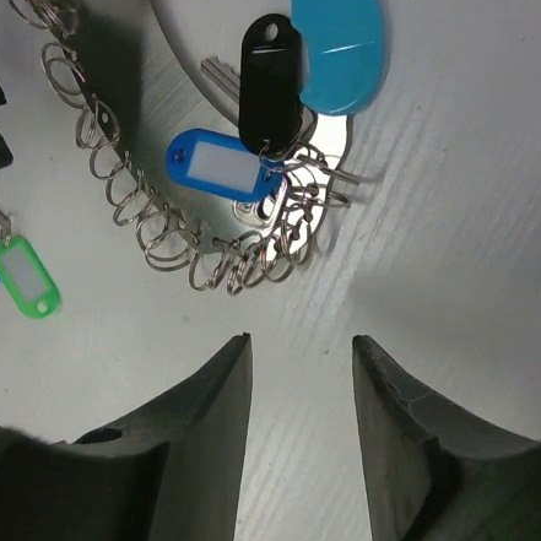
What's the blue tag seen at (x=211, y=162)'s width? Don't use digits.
Two centimetres

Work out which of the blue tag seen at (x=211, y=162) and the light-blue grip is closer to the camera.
The light-blue grip

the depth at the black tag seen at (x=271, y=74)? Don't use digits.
Seventeen centimetres

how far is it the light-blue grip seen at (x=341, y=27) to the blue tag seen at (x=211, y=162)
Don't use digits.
Seven centimetres

